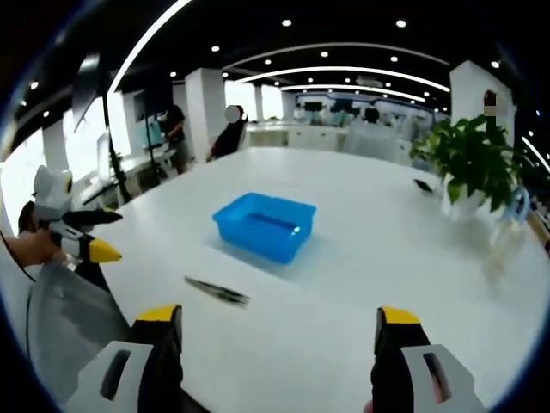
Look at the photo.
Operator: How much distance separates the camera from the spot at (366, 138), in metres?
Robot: 1.36
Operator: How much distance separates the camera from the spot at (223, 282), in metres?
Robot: 0.27
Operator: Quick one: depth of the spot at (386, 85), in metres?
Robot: 3.50
